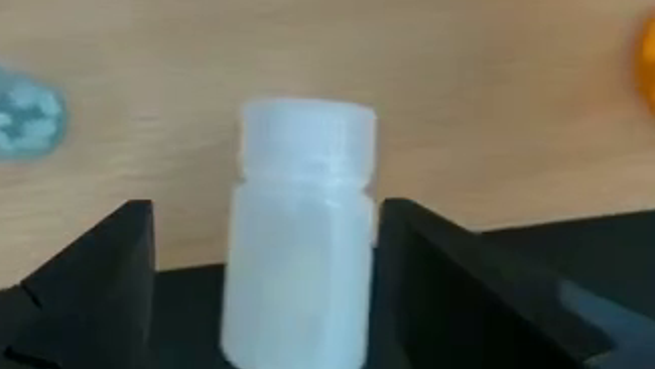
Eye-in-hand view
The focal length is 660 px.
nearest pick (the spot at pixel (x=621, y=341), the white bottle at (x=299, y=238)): spot at pixel (x=621, y=341)
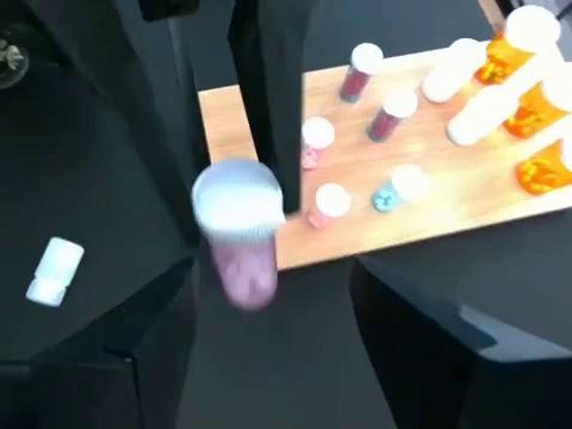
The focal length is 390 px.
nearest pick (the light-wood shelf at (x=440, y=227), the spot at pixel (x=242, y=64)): spot at pixel (x=242, y=64)
